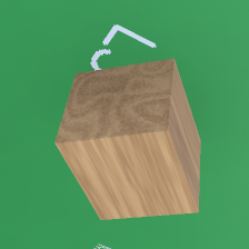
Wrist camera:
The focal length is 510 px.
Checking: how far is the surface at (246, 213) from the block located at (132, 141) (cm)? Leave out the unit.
11.5
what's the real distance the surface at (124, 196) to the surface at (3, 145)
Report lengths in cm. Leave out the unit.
7.7
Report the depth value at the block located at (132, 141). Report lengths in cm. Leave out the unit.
18.0
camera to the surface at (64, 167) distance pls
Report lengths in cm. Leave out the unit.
26.0
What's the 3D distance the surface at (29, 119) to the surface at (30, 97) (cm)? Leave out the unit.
1.5
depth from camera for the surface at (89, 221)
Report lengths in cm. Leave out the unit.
29.4
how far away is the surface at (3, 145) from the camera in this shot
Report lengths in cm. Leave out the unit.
25.3
